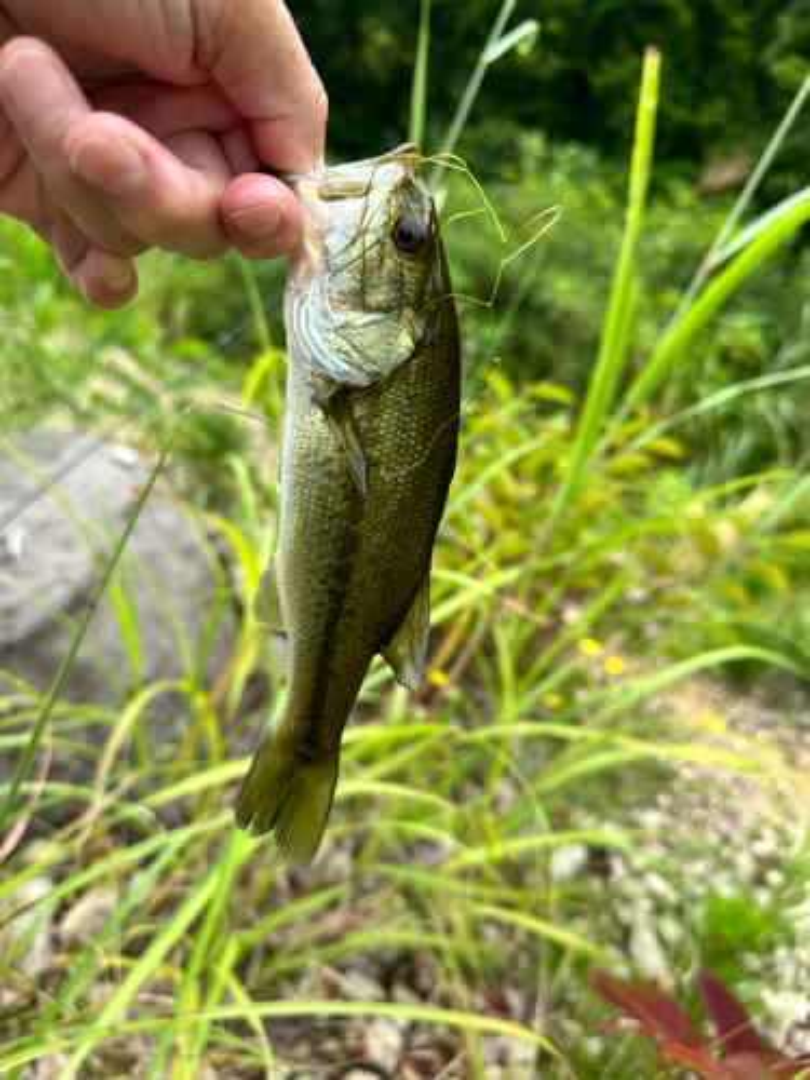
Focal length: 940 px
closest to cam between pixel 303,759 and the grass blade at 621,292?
Pixel 303,759
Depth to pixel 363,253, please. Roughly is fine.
24 cm
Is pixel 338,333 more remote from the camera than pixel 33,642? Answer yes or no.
No
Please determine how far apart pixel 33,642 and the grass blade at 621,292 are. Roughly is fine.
30 cm
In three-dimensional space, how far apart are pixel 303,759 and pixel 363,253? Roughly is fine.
13 cm
